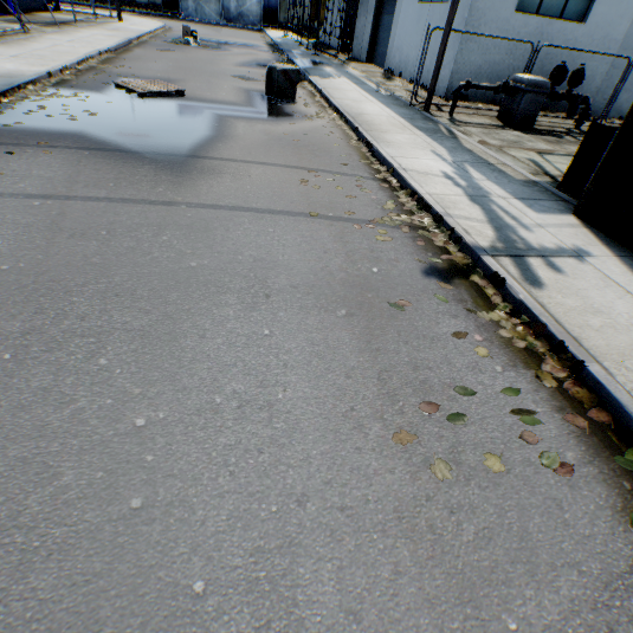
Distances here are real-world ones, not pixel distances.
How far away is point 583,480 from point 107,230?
5.05 meters

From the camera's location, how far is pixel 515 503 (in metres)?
2.46

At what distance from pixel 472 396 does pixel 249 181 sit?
4.67 m

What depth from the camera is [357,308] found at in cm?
379

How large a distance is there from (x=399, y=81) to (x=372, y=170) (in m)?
12.9

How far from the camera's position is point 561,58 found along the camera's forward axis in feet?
43.8

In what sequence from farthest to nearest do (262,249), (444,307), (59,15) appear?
1. (59,15)
2. (262,249)
3. (444,307)

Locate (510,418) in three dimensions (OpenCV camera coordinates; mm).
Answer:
(1503, 776, 2969)

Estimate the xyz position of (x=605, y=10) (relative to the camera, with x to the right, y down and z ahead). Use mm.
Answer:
(10173, -10811, 12519)

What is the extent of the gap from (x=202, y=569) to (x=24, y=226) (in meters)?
4.16

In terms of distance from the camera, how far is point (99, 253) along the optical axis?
13.1 ft

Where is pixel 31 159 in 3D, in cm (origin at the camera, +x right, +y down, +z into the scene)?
(-432, -240, 564)

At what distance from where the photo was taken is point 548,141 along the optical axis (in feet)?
33.8

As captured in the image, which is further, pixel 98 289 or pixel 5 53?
pixel 5 53

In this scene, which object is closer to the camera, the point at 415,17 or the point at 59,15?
the point at 415,17

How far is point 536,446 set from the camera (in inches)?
110

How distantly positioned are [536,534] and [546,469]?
1.63 ft

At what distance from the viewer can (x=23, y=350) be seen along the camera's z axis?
291 cm

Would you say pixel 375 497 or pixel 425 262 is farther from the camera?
pixel 425 262

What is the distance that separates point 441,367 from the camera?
10.8 feet

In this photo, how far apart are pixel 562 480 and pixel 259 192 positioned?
197 inches

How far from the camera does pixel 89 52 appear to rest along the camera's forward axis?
12.6 metres

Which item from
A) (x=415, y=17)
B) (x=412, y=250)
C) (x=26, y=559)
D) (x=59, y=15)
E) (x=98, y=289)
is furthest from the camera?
(x=59, y=15)
